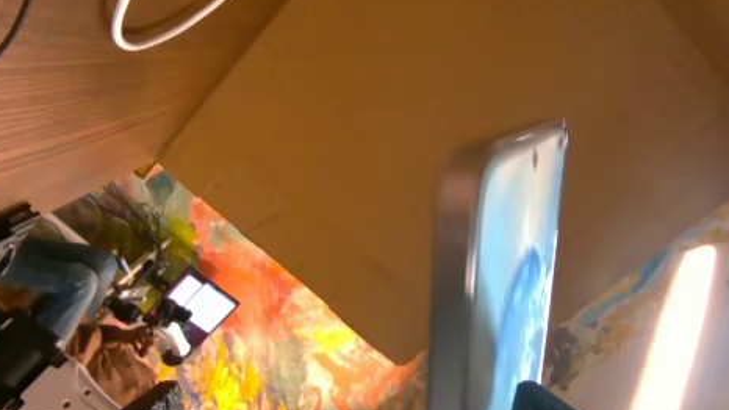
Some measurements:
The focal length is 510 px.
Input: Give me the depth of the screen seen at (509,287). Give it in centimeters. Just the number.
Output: 9.5
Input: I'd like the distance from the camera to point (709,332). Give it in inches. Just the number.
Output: 89.0
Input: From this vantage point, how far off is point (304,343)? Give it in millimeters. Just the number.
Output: 2739
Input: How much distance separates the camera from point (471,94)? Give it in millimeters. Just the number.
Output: 856
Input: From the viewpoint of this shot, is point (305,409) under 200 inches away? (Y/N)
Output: Y
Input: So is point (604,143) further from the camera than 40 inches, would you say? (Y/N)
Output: N
